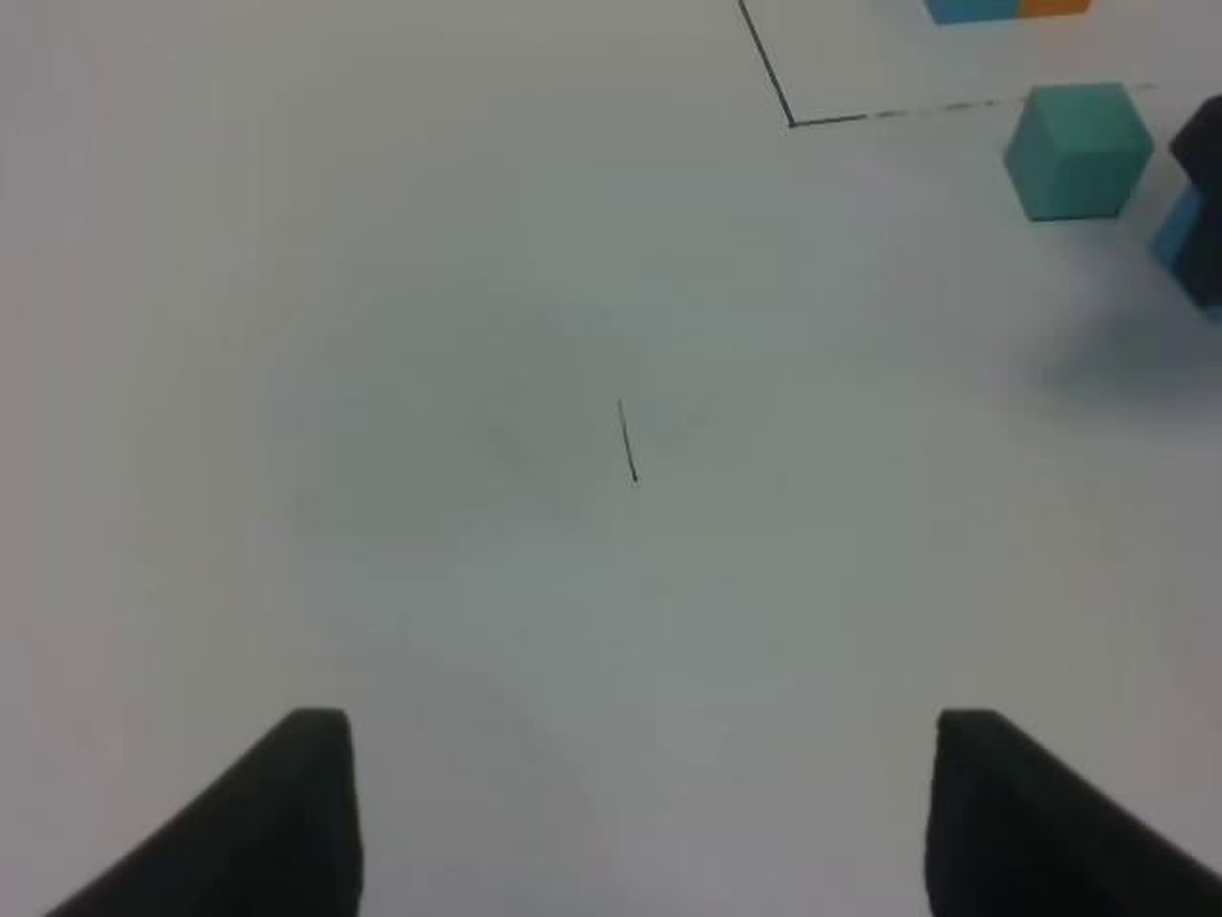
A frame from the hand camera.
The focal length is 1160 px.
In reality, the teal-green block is 6 centimeters wide.
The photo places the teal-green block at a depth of 44 centimeters.
